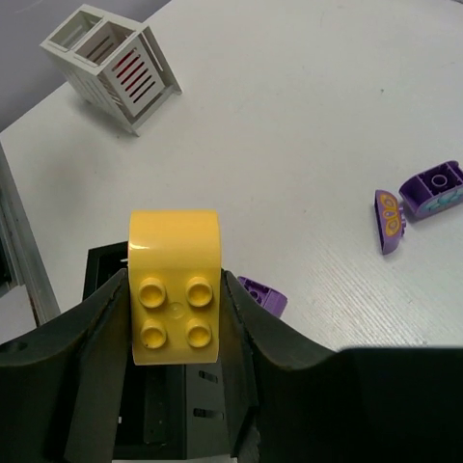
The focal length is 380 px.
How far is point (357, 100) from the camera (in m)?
0.504
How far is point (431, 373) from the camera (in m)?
0.033
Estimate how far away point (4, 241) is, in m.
0.634
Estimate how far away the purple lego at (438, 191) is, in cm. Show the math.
Actual span: about 4.3 cm
Endpoints: (429, 169), (446, 207)
Span in the image = sqrt((446 - 429)^2 + (207 - 169)^2) = 42 px
Distance from the camera = focal length * actual span / span in the image = 380 * 4.3 / 42 = 38.9 cm
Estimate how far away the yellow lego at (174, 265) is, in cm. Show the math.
Actual span: about 5.5 cm
Endpoints: (174, 210), (174, 363)
Span in the image = 363 - 210 = 153 px
Distance from the camera = focal length * actual span / span in the image = 380 * 5.5 / 153 = 13.7 cm
